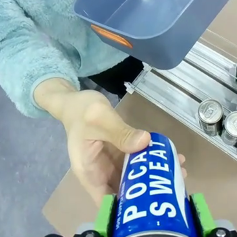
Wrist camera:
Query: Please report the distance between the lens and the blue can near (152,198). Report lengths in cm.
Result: 12.1 centimetres
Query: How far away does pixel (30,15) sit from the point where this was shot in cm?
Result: 46.0 centimetres
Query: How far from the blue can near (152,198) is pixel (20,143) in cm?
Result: 192.7 centimetres
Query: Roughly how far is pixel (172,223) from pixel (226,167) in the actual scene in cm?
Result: 46.9 centimetres
